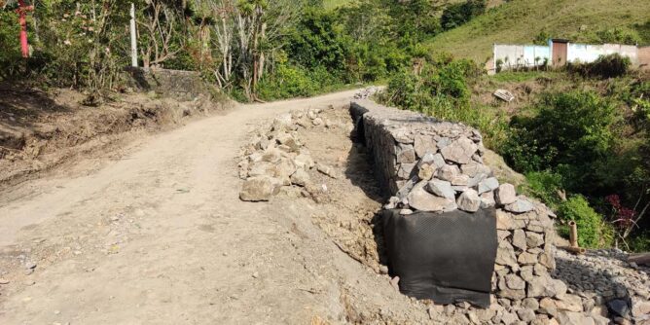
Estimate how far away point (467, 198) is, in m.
5.125
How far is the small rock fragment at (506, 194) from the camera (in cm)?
538.3
